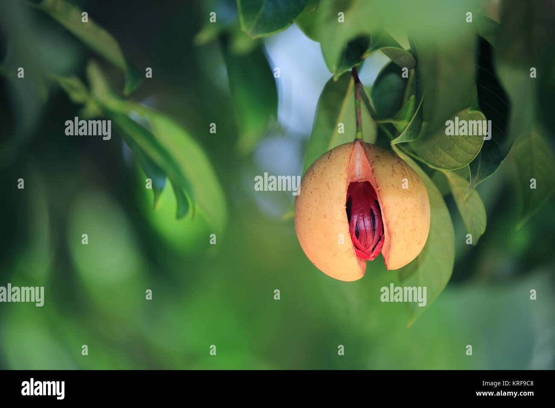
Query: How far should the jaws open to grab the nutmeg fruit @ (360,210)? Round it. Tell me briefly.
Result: Somewhere near 6 centimetres.
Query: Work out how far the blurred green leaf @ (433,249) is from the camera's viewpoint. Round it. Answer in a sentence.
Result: The camera is 30 centimetres from the blurred green leaf @ (433,249).
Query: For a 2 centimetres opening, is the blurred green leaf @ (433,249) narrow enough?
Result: No.
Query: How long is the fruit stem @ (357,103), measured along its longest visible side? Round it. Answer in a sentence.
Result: I'd guess 4 centimetres.
